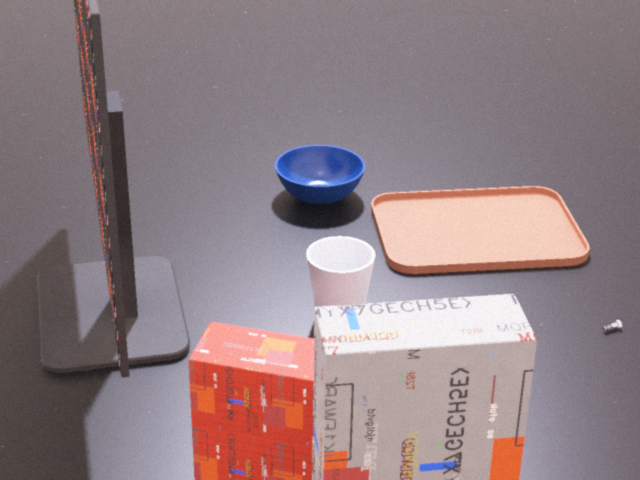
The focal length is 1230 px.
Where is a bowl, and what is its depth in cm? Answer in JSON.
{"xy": [319, 172], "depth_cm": 179.0}
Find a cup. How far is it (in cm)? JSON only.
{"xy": [340, 282], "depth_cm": 142.3}
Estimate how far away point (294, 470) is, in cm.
109.2
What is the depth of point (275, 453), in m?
1.088
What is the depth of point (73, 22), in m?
2.325
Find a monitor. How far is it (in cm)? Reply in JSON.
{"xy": [84, 285], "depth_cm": 153.0}
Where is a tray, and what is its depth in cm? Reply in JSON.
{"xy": [477, 230], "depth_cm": 167.3}
